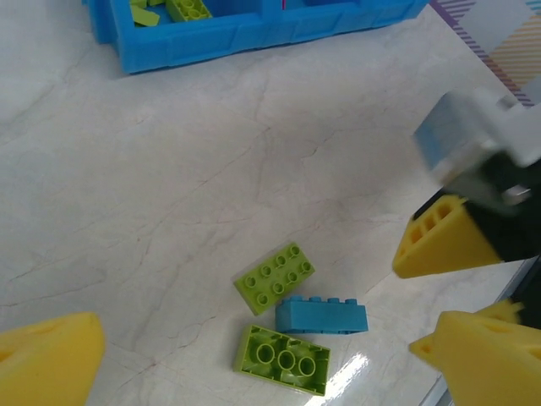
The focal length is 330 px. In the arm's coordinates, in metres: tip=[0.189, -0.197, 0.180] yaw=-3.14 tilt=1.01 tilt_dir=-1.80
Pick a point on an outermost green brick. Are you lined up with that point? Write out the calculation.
Outermost green brick: at (264, 285)
Where the gripper would land if lowered straight down: (186, 365)
Offset right in the picture ≈ 0.052 m
Offset up in the picture ≈ 0.057 m
Picture right, in the arm's axes = (cos(yaw), sin(yaw)) = (cos(-3.14), sin(-3.14)) = (-1.000, -0.002)
Picture up, in the arm's axes = (-sin(yaw), cos(yaw)) = (0.002, -1.000)
Move = offset right × picture right + offset up × picture up = 0.052 × (-1.000, -0.002) + 0.057 × (0.002, -1.000) = (-0.052, -0.057) m
Goal = tip + move = (0.189, -0.197) + (-0.052, -0.057) = (0.137, -0.254) m
Length of the move = √((-0.052)² + (-0.057)²) = 0.077 m
Lined up (within 0.02 m)? 0.077 ≥ 0.02, so no
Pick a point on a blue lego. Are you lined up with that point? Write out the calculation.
Blue lego: at (299, 316)
Where the gripper would land if lowered straight down: (186, 365)
Offset right in the picture ≈ 0.072 m
Offset up in the picture ≈ 0.031 m
Picture right, in the arm's axes = (cos(yaw), sin(yaw)) = (cos(-3.14), sin(-3.14)) = (-1.000, -0.002)
Picture up, in the arm's axes = (-sin(yaw), cos(yaw)) = (0.002, -1.000)
Move = offset right × picture right + offset up × picture up = 0.072 × (-1.000, -0.002) + 0.031 × (0.002, -1.000) = (-0.072, -0.031) m
Goal = tip + move = (0.189, -0.197) + (-0.072, -0.031) = (0.117, -0.228) m
Length of the move = √((-0.072)² + (-0.031)²) = 0.078 m
Lined up (within 0.02 m)? 0.078 ≥ 0.02, so no
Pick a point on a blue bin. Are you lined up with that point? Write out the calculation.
Blue bin: at (241, 24)
Where the gripper would land if lowered straight down: (186, 365)
Offset right in the picture ≈ 0.010 m
Offset up in the picture ≈ 0.288 m
Picture right, in the arm's axes = (cos(yaw), sin(yaw)) = (cos(-3.14), sin(-3.14)) = (-1.000, -0.002)
Picture up, in the arm's axes = (-sin(yaw), cos(yaw)) = (0.002, -1.000)
Move = offset right × picture right + offset up × picture up = 0.010 × (-1.000, -0.002) + 0.288 × (0.002, -1.000) = (-0.009, -0.288) m
Goal = tip + move = (0.189, -0.197) + (-0.009, -0.288) = (0.180, -0.485) m
Length of the move = √((-0.009)² + (-0.288)²) = 0.288 m
Lined up (within 0.02 m)? 0.288 ≥ 0.02, so no
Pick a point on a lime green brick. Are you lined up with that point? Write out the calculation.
Lime green brick: at (147, 19)
Where the gripper would land if lowered straight down: (186, 365)
Offset right in the picture ≈ -0.075 m
Offset up in the picture ≈ 0.288 m
Picture right, in the arm's axes = (cos(yaw), sin(yaw)) = (cos(-3.14), sin(-3.14)) = (-1.000, -0.002)
Picture up, in the arm's axes = (-sin(yaw), cos(yaw)) = (0.002, -1.000)
Move = offset right × picture right + offset up × picture up = -0.075 × (-1.000, -0.002) + 0.288 × (0.002, -1.000) = (0.076, -0.288) m
Goal = tip + move = (0.189, -0.197) + (0.076, -0.288) = (0.265, -0.485) m
Length of the move = √(0.076² + (-0.288)²) = 0.298 m
Lined up (within 0.02 m)? 0.298 ≥ 0.02, so no
